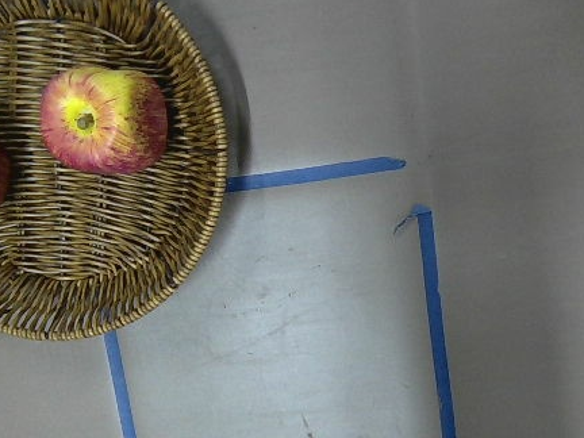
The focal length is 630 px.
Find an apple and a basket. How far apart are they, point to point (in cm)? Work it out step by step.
Apple: pixel (102, 119), depth ≈ 36.1 cm
Basket: pixel (75, 306), depth ≈ 43.7 cm
Gap in the image plane ≈ 12.1 cm
Depth gap = 43.7 − 36.1 = 7.6 cm
Distance = √(gap in the image plane² + depth gap²) = √(12.1² + 7.6²) = 14.3 cm
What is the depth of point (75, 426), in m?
0.480
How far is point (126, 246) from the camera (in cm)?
44.2
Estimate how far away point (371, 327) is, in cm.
44.9
